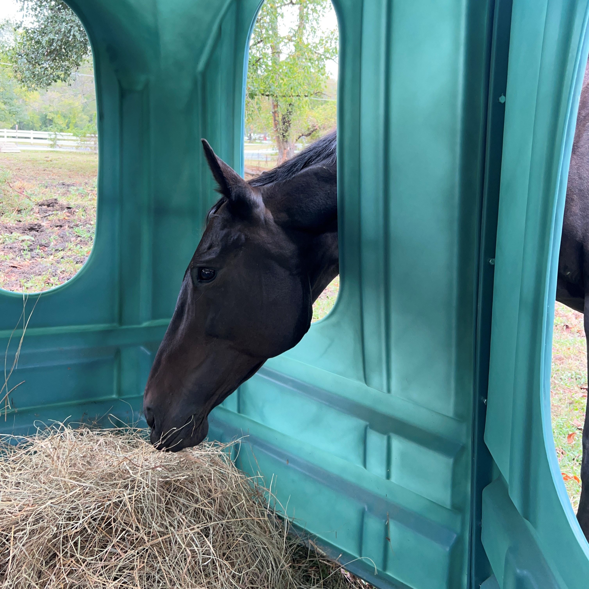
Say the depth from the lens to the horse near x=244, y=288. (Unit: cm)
176 centimetres
